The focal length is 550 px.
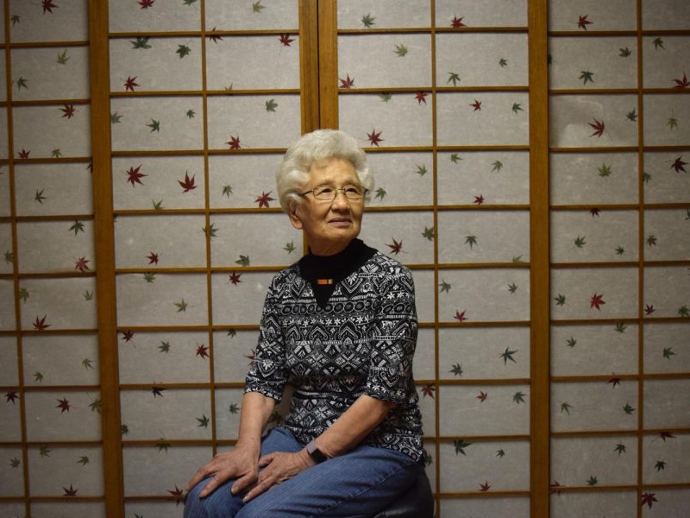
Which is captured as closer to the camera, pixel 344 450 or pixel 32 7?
pixel 344 450

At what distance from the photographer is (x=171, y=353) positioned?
2.03m

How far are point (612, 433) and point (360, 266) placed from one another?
1.22m

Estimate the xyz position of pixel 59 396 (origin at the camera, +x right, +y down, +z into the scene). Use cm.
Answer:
(-106, 51, 206)

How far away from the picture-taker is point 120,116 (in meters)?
2.01

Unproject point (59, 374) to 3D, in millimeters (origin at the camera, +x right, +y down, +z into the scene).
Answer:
(-1054, 426, 2059)

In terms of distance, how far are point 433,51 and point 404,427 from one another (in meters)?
1.30

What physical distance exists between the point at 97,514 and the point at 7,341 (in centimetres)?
72

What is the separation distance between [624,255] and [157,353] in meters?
1.76

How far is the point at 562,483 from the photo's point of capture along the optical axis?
2.02 m

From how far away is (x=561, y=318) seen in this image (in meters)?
2.01

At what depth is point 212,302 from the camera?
202 centimetres

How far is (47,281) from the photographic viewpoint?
2.06m

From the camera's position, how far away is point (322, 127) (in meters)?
1.97

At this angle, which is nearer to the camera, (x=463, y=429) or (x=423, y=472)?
(x=423, y=472)

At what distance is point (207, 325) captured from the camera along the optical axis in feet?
6.62

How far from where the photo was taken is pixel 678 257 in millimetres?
2012

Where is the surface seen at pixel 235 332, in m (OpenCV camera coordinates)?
(-0.40, 0.27, 2.03)

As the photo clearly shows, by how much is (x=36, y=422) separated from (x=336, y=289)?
52.4 inches

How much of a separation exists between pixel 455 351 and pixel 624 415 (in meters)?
0.68
